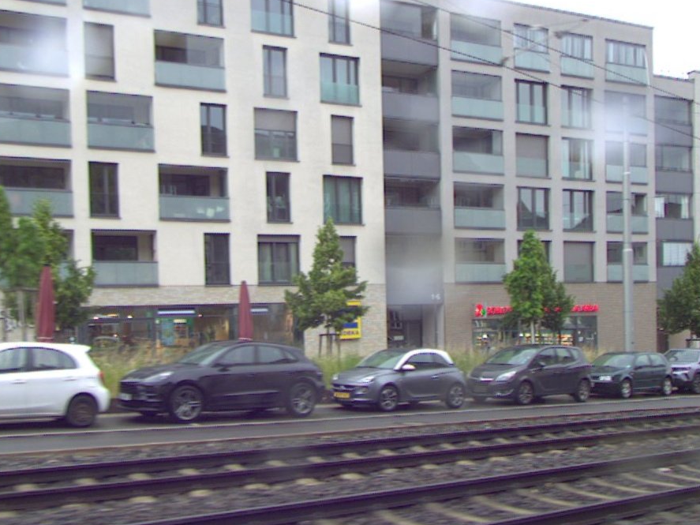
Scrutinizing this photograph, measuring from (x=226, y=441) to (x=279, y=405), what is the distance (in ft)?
19.1

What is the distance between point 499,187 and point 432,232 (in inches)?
199

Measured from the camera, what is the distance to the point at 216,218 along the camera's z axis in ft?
117

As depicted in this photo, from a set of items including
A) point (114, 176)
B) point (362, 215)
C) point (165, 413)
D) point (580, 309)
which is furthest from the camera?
point (580, 309)

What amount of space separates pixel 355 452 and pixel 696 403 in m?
12.0

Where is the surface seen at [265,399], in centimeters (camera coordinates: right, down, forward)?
(-175, 270, 1577)

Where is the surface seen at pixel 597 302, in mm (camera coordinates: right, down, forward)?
(14604, 2373, 47944)

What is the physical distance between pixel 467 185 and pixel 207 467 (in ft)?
125

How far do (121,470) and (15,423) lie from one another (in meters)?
5.63

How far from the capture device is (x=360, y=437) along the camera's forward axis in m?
11.2

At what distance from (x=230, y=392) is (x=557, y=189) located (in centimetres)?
3490

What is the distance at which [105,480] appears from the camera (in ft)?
27.5

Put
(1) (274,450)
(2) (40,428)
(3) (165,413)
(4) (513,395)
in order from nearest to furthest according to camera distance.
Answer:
(1) (274,450) < (2) (40,428) < (3) (165,413) < (4) (513,395)

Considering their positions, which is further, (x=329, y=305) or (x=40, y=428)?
(x=329, y=305)

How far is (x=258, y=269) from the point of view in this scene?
36739 millimetres

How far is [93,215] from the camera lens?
3290 cm

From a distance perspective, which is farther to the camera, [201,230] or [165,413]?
[201,230]

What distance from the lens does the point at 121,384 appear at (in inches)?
595

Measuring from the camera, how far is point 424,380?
63.6 ft

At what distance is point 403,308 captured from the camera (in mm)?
45455

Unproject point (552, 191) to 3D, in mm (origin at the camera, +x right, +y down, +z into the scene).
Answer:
(11449, -3811, 46572)

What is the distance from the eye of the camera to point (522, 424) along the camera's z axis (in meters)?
13.7

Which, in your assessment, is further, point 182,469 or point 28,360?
point 28,360
